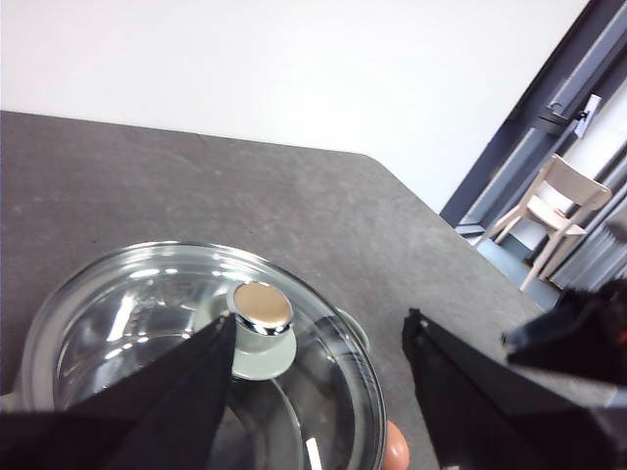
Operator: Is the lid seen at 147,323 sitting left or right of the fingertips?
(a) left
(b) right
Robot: (a)
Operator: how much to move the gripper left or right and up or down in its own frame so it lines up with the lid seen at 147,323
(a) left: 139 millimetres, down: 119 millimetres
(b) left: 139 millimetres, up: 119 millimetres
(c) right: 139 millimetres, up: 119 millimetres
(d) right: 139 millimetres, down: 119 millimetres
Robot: (a)
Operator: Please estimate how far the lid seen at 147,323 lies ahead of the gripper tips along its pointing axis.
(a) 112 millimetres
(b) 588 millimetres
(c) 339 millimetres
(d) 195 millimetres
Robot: (d)
